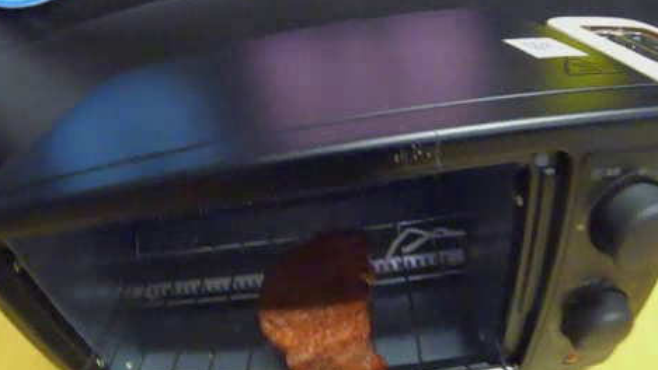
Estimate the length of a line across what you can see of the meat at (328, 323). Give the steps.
Actual size ≈ 5.1 cm
Opposite edges: (263, 334), (371, 317)
Apparent size = √((371 − 263)² + (334 − 317)²) = 109 px
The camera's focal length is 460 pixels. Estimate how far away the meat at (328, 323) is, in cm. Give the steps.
Distance = focal length × actual size ÷ apparent size = 460 × 5.1 ÷ 109 = 21.5 cm
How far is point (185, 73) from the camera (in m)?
0.26
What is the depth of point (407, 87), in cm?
15.5
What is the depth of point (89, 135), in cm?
20.9
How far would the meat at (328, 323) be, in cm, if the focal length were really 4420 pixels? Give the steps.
Distance = focal length × actual size ÷ apparent size = 4420 × 5.1 ÷ 109 = 206.8 cm
